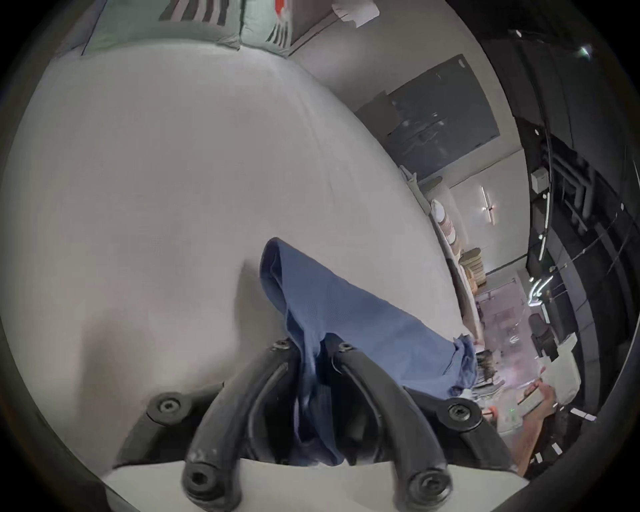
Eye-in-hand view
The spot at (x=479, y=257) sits 3.63 metres from the camera.
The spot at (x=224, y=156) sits 0.18 metres from the camera.
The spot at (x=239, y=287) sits 0.14 metres from the camera.
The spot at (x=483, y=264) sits 3.94 metres from the camera.
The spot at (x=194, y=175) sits 0.15 metres from the camera.
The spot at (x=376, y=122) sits 1.49 metres from the camera.
